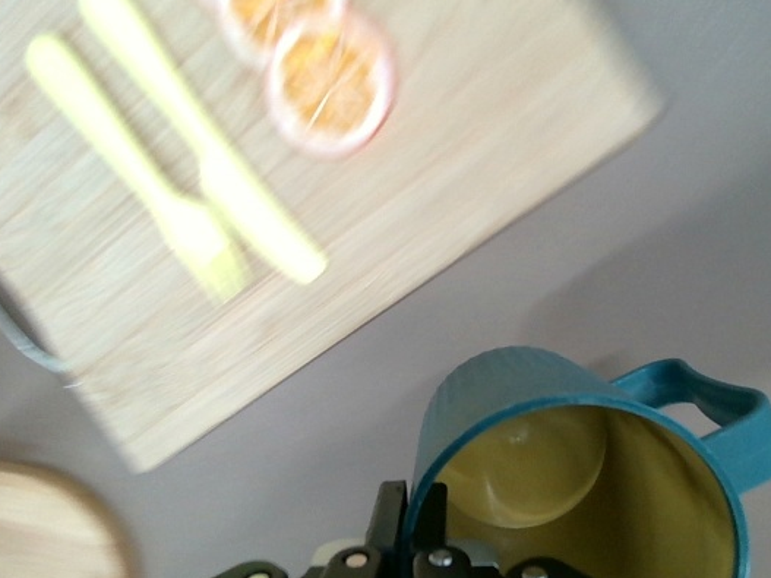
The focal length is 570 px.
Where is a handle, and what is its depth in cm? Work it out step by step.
Position in the image: (60, 73)
Edges: (32, 42), (169, 198)
Apparent size = sqrt((169 - 32)**2 + (198 - 42)**2) = 208 px
Actual size ~ 10.0 cm
Depth = focal length * actual size / apparent size = 570 * 10.0 / 208 = 27.4 cm
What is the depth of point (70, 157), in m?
0.28
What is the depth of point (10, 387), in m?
0.33
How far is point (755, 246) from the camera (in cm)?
26.2
